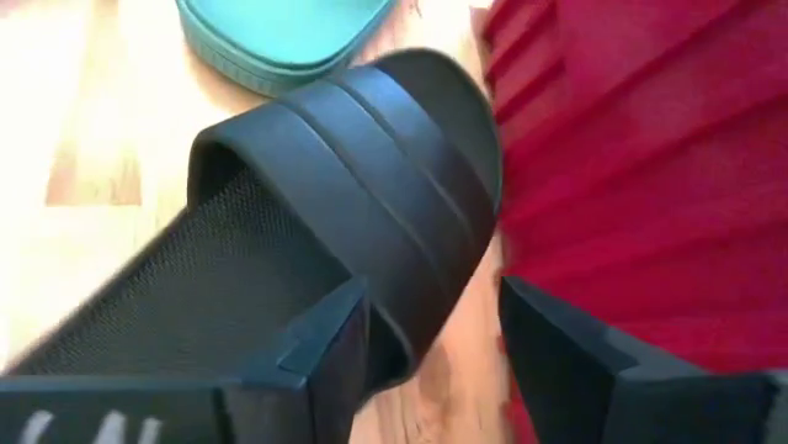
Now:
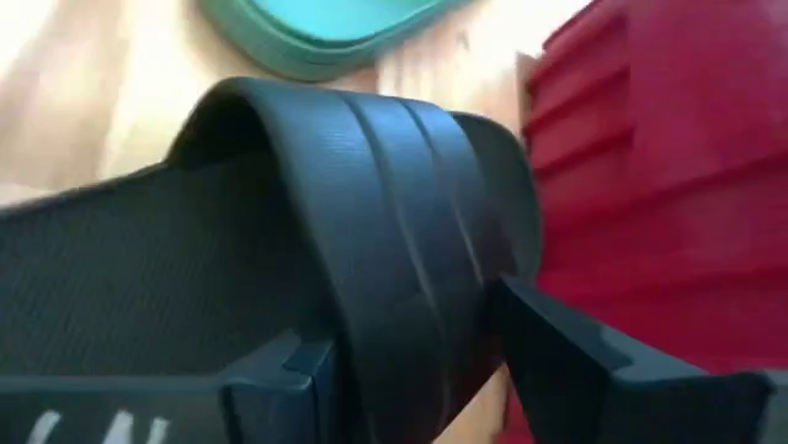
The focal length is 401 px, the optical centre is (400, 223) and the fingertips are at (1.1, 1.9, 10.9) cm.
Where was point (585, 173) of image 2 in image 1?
[544, 98]
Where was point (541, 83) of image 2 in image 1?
[494, 28]
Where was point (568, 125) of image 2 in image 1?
[524, 58]
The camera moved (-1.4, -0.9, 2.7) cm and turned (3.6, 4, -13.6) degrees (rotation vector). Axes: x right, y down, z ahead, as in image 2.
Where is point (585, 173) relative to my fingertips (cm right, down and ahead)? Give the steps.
Same point in image 1: (544, 98)
Lens distortion: small
Without the rotation = (544, 98) rotated by (-3.6, -4, 13.6) degrees = (533, 160)
Disparity in x = 533 - 585 = -52 px
Pixels from centre = 533 - 400 = 133 px
Depth = (focal length * move right - pixels from centre * move ahead) / disparity = (401 * (-1.4) - 133 * 2.7) / (-52) = (-561.4 - 359.1) / (-52) = -920.5 / (-52) = 17.7 cm
Right of the camera = (x - centre x) * depth / focal length = (585 - 400) * 17.7 / 401 = 8.2 cm
Down from the camera = (y - centre y) * depth / focal length = (173 - 223) * 17.7 / 401 = -2.2 cm
From the fingertips = (right, down, depth) - fingertips = (8.2, -2.2, 17.7) - (1.1, 1.9, 10.9) = (7.1, -4.1, 6.8) cm
Is that point where the fingertips would close? no
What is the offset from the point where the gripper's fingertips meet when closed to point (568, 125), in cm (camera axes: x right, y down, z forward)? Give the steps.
Same point in image 1: (524, 58)
Lens distortion: small
Without the rotation = (524, 58) rotated by (-3.6, -4, 13.6) degrees = (523, 119)
Disparity in x = 523 - 568 = -45 px
Pixels from centre = 523 - 400 = 123 px
Depth = (focal length * move right - pixels from centre * move ahead) / disparity = (401 * (-1.4) - 123 * 2.7) / (-45) = (-561.4 - 332.1) / (-45) = -893.5 / (-45) = 19.9 cm
Right of the camera = (x - centre x) * depth / focal length = (568 - 400) * 19.9 / 401 = 8.3 cm
Down from the camera = (y - centre y) * depth / focal length = (125 - 223) * 19.9 / 401 = -4.9 cm
From the fingertips = (right, down, depth) - fingertips = (8.3, -4.9, 19.9) - (1.1, 1.9, 10.9) = (7.2, -6.8, 9.0) cm
Is that point where the fingertips would close? no
